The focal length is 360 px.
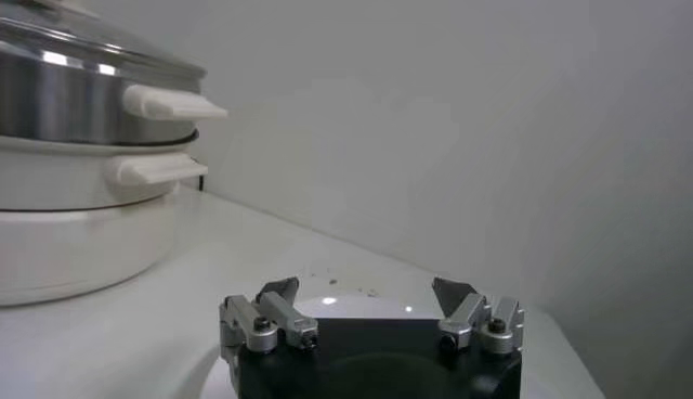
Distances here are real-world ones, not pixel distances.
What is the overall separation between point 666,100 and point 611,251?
0.217m

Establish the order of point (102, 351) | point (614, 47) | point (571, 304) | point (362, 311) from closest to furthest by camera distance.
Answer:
point (102, 351)
point (362, 311)
point (614, 47)
point (571, 304)

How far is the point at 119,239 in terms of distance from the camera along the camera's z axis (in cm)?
32.4

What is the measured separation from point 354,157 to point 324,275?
0.676ft

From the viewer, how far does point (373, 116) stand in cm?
57.0

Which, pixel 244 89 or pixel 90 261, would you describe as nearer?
pixel 90 261

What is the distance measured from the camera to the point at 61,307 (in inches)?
12.22

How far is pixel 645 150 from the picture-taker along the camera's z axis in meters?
0.485

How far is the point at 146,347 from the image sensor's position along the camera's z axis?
29.5 centimetres

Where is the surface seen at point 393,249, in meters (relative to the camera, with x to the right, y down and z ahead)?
(0.073, 0.083, 0.606)

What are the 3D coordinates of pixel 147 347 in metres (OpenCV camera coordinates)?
(-0.170, 0.123, 0.296)

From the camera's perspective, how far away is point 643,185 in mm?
495

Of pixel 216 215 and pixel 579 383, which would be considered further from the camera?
pixel 216 215

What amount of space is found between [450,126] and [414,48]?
0.425 feet

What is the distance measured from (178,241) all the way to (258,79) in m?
0.302

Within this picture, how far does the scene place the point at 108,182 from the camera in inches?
11.65

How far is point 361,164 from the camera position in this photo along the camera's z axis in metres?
0.589

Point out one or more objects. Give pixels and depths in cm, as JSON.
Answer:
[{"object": "plate", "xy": [326, 307], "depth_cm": 36.3}]
